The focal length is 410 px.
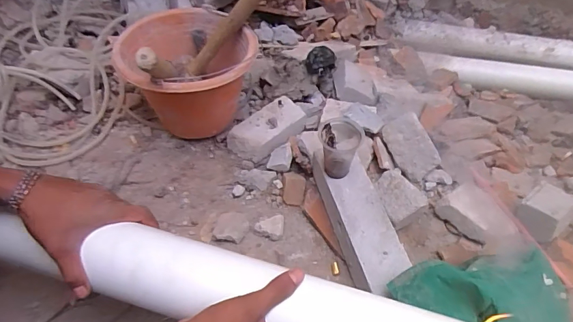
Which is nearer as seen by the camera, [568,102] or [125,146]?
[125,146]

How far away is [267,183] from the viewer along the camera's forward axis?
0.784 metres

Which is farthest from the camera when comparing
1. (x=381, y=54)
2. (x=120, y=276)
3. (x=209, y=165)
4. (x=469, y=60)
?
(x=469, y=60)

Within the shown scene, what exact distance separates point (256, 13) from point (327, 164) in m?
0.578

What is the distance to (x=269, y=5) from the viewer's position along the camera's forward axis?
106.9cm

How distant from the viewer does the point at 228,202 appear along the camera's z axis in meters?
0.758

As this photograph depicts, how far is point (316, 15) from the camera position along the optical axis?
3.634 ft

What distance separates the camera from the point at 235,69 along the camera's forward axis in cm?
68.4

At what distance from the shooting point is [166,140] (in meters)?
0.836

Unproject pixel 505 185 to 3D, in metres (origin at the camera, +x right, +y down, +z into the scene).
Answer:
(0.409, 0.045, 0.773)

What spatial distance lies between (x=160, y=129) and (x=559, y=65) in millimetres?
1106

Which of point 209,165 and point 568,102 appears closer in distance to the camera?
point 209,165

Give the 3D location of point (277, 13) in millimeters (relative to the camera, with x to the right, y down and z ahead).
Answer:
(-22, -387, 1081)

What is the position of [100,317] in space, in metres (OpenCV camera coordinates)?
(-0.286, 0.241, 0.635)

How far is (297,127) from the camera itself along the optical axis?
0.835 metres

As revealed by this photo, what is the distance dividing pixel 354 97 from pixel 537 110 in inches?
16.68

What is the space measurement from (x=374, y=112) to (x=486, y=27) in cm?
70.7

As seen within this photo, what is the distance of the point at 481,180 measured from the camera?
76.6cm

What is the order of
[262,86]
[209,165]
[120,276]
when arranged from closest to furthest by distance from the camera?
[120,276]
[209,165]
[262,86]

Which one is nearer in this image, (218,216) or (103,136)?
(218,216)

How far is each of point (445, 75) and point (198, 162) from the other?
64.7 centimetres

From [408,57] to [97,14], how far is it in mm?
827

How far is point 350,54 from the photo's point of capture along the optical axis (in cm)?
103.3
